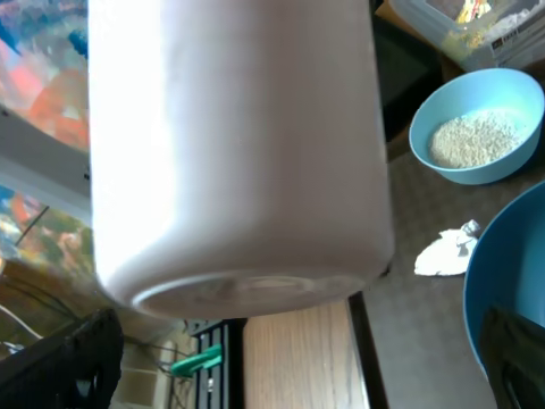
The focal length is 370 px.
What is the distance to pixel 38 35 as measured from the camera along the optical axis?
830 mm

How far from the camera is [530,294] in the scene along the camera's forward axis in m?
0.273

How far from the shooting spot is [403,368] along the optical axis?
0.314m

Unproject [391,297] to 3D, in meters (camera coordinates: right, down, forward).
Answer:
(0.116, 0.090, 0.353)

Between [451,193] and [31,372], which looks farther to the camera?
[451,193]

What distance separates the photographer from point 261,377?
16.31 inches

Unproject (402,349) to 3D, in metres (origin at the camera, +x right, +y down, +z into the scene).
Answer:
(0.116, 0.129, 0.322)

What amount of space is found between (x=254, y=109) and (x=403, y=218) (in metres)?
0.357

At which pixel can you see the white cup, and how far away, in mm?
(240, 148), 59 mm

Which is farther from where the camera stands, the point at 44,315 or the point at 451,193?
the point at 44,315

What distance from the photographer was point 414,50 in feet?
1.597

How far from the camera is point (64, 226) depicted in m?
1.318

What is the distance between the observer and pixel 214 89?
0.061 meters

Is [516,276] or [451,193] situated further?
[451,193]

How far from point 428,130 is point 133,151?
0.383 m

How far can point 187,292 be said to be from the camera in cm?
6.8

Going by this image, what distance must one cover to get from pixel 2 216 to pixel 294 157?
1488mm
